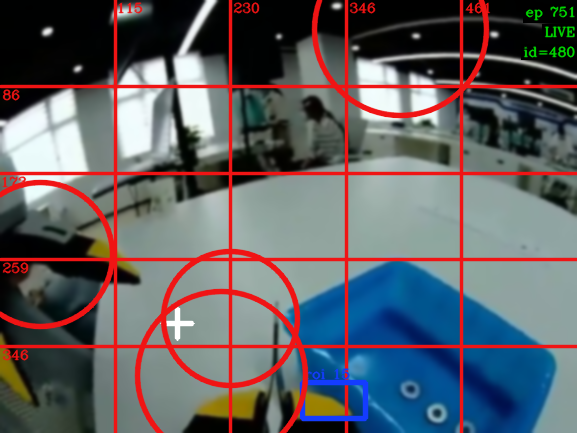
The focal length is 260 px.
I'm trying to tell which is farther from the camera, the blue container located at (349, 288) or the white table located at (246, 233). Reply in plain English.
In terms of distance to the camera, between the blue container located at (349, 288) and the white table located at (246, 233) the larger belongs to the white table.
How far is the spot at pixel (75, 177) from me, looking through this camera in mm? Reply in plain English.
The z-distance from the camera to the spot at pixel (75, 177) is 3132 millimeters.
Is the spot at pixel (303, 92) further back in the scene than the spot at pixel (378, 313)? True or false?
true
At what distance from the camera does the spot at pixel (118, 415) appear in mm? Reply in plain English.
The z-distance from the camera to the spot at pixel (118, 415) is 124 millimeters.
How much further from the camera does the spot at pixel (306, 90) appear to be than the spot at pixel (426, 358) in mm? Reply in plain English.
Subtracting the depth of the spot at pixel (426, 358) from that of the spot at pixel (306, 90) gives 3971 millimeters.
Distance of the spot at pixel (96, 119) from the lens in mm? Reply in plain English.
The estimated depth of the spot at pixel (96, 119) from the camera is 3126 millimeters.
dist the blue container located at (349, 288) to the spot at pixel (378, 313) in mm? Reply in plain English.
The blue container located at (349, 288) and the spot at pixel (378, 313) are 53 millimeters apart.
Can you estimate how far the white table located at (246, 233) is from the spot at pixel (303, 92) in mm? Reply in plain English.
The straight-line distance between the spot at pixel (303, 92) and the white table located at (246, 233) is 4415 millimeters.
